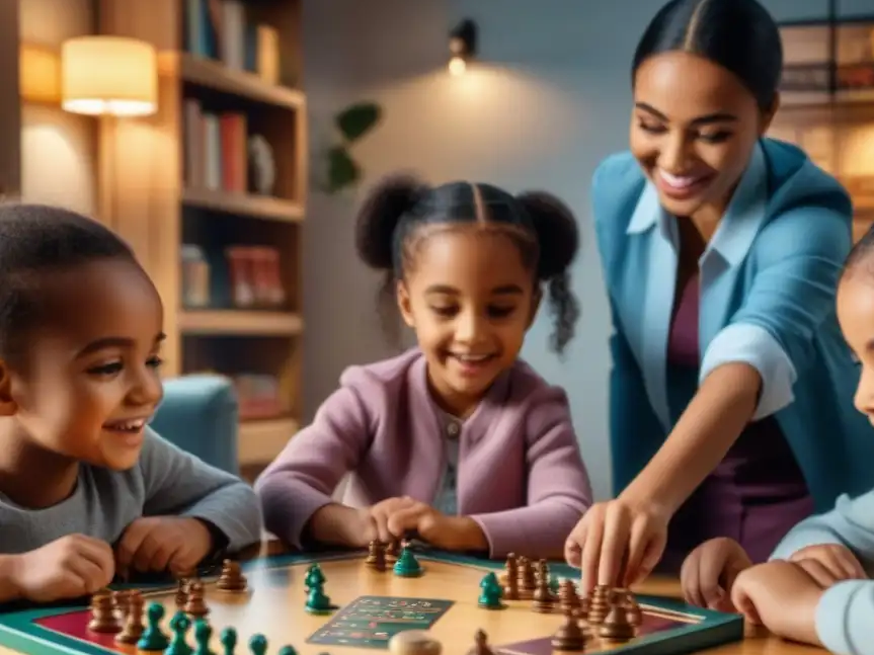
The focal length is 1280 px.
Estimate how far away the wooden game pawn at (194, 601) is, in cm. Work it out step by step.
Edge pixels: (191, 580), (199, 618)
True size ≈ 2.8 cm
Size in pixels = √((199 − 191)² + (618 − 580)²) = 39 px
Distance from the camera = focal length × true size / size in pixels = 1280 × 2.8 / 39 = 91.9 cm
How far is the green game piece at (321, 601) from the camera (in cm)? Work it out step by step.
Edge pixels: (305, 607), (335, 607)
True size ≈ 2.2 cm
Size in pixels = 335 − 305 = 30 px
Distance from the camera = focal length × true size / size in pixels = 1280 × 2.2 / 30 = 93.9 cm
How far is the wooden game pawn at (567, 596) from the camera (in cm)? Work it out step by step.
Edge pixels: (564, 579), (565, 612)
True size ≈ 2.5 cm
Size in pixels = √((565 − 564)² + (612 − 579)²) = 33 px
Distance from the camera = focal length × true size / size in pixels = 1280 × 2.5 / 33 = 97.0 cm
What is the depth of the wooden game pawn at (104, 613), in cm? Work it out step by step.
Edge pixels: (104, 588), (104, 633)
True size ≈ 3.1 cm
Size in pixels = 633 − 588 = 45 px
Distance from the camera = focal length × true size / size in pixels = 1280 × 3.1 / 45 = 88.2 cm
